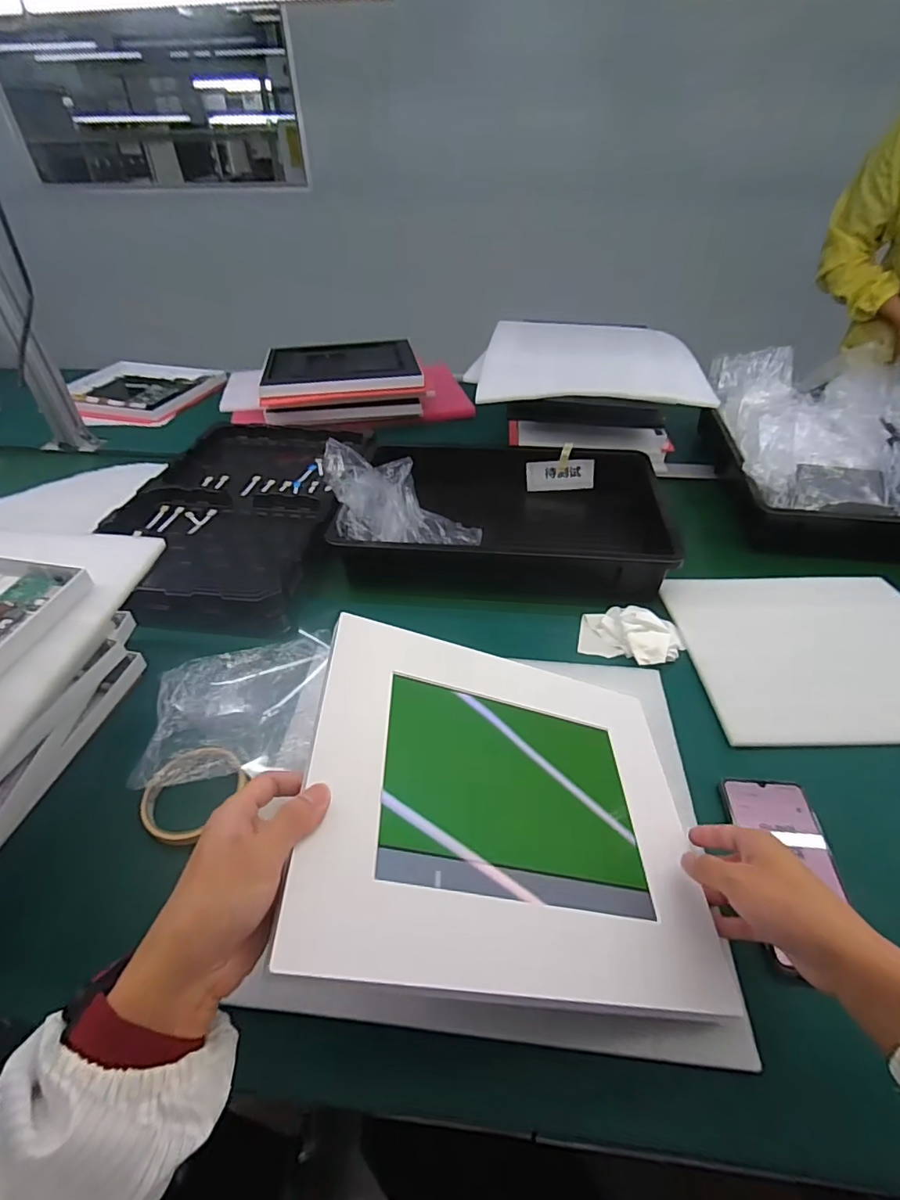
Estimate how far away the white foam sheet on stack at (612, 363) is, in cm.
86.7
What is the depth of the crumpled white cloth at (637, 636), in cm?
61.8
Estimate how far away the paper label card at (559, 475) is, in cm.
86.3
